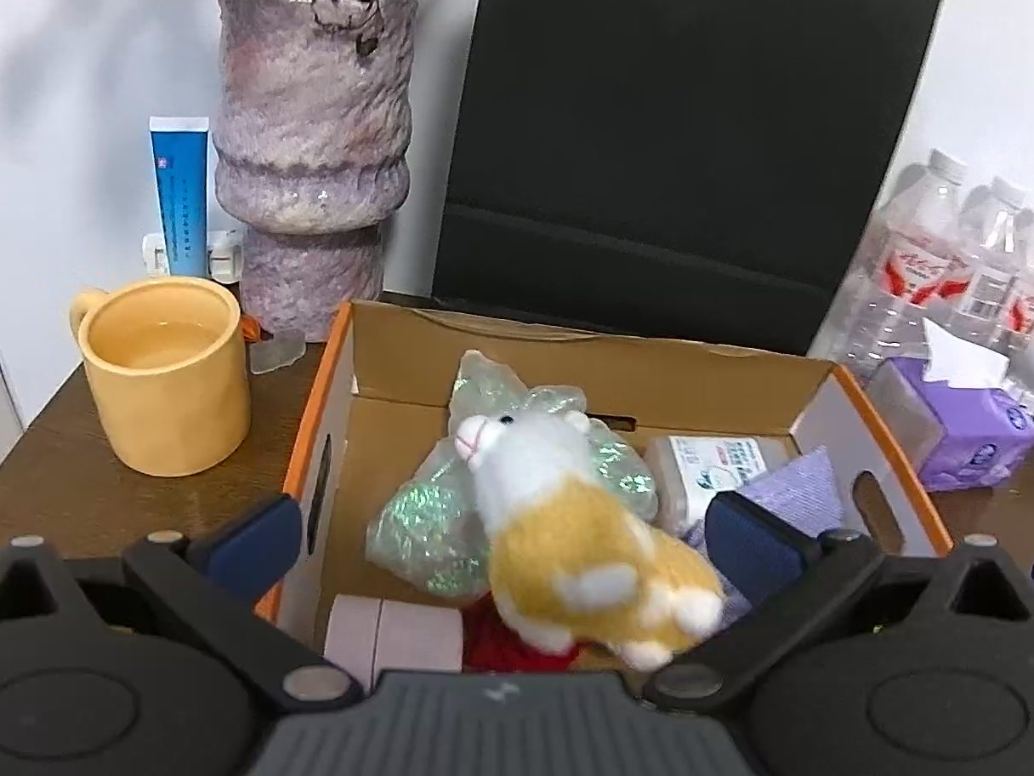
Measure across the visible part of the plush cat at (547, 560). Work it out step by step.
True size ≈ 6.1 cm
Endpoints: (495, 604), (619, 501)
Size in the image = √((619 - 495)² + (604 - 501)²) = 161 px
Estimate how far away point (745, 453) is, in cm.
35.0
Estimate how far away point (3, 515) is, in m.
0.270
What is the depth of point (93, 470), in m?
0.313
